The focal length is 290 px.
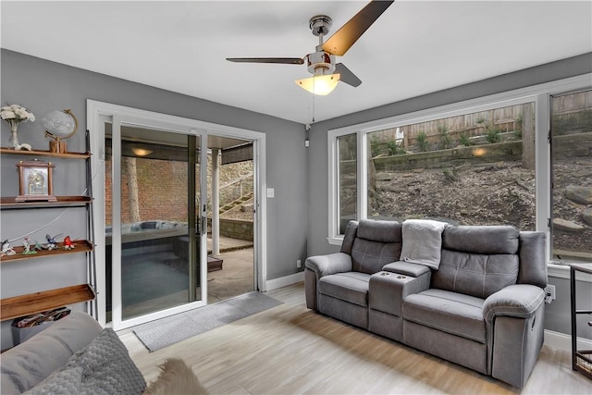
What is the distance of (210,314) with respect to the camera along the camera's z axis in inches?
129

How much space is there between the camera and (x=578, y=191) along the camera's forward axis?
253 centimetres

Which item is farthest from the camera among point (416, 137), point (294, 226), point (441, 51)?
point (294, 226)

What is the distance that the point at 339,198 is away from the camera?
4383 millimetres

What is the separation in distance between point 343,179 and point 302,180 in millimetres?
676

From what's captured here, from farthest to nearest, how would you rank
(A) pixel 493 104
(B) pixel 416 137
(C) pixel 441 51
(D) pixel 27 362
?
(B) pixel 416 137, (A) pixel 493 104, (C) pixel 441 51, (D) pixel 27 362

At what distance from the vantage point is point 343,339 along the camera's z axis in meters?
2.71

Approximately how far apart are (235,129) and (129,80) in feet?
4.16

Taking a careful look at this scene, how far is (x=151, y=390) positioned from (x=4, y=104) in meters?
2.61

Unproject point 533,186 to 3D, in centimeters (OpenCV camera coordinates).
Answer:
(227, -11, 279)

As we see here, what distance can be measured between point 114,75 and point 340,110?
2640 mm

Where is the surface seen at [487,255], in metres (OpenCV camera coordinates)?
(1.77, 0.54, 2.70)

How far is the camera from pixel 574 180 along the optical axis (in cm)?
254

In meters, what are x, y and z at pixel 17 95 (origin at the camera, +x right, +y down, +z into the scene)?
(-2.21, -0.81, 2.31)

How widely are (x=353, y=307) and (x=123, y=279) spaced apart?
7.72ft

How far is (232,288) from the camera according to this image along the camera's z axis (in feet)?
14.0

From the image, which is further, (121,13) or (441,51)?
(441,51)

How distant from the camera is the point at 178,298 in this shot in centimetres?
335

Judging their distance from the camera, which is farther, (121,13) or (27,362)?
(121,13)

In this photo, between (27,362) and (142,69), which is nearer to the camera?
(27,362)

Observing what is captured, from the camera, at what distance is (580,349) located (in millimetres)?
2416

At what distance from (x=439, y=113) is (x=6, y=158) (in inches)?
160

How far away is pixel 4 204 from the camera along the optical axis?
2066 mm
